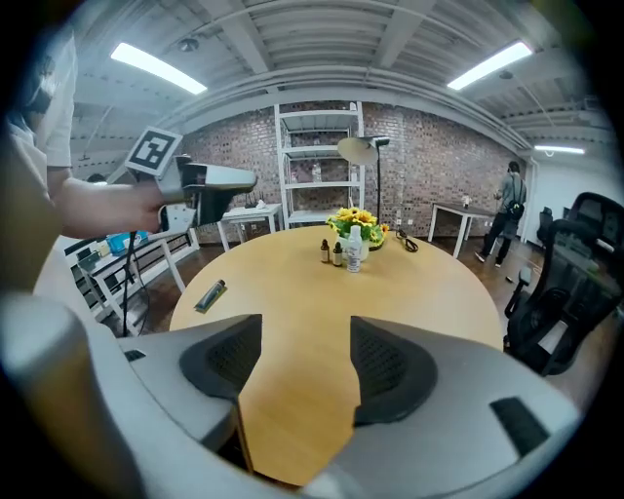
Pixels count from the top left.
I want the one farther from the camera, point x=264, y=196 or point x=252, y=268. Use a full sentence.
Between point x=264, y=196 and point x=252, y=268, the object deeper in the scene is point x=264, y=196.
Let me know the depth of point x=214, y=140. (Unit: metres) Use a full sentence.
The z-distance from the camera to point x=214, y=140 is 2.07 metres.
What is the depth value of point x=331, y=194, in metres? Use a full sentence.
In this image, the depth of point x=331, y=194 is roughly 2.32 metres.
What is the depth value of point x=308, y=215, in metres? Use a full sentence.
Point x=308, y=215 is at a depth of 2.02 metres.
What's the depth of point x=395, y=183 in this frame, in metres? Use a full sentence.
The picture puts point x=395, y=183 at a depth of 2.15 metres.
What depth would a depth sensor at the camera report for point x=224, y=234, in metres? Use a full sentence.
The depth of point x=224, y=234 is 1.91 metres.
